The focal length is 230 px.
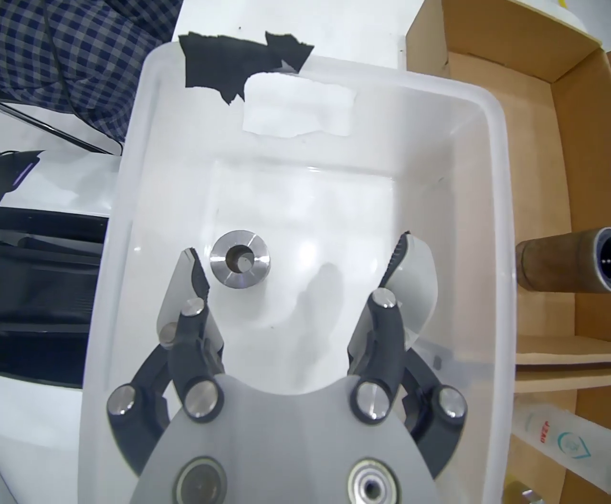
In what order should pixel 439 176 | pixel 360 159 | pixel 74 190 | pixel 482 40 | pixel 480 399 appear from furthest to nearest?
pixel 74 190, pixel 482 40, pixel 360 159, pixel 439 176, pixel 480 399

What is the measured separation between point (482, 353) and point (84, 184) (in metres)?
0.599

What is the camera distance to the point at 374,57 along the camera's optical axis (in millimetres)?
238

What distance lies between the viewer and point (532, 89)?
24.4 cm

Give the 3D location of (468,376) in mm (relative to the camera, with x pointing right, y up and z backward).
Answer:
(94, -74, -118)

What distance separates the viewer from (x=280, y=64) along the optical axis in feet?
0.380

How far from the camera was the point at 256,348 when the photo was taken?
0.187 m

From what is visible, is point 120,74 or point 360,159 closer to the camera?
point 360,159

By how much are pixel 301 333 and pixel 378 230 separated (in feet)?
0.373

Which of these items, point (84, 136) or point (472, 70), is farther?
point (84, 136)

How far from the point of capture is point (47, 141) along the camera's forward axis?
0.507 m

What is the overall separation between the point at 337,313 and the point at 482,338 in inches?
4.12

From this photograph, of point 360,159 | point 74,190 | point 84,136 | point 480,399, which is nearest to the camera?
point 480,399

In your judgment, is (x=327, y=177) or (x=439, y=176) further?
(x=327, y=177)

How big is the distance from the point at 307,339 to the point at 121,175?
16.9 centimetres

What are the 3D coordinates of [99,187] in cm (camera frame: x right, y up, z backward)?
(-36.6, 10.2, -40.8)

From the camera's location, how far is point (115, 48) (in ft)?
1.023

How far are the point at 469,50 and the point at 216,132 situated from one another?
0.299 meters

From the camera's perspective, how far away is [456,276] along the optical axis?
5.35 inches

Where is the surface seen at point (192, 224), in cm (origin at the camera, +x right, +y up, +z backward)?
(-9.0, 1.5, -19.6)

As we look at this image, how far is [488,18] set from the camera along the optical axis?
0.199 meters

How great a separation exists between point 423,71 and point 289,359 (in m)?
0.281

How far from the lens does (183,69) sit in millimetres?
121
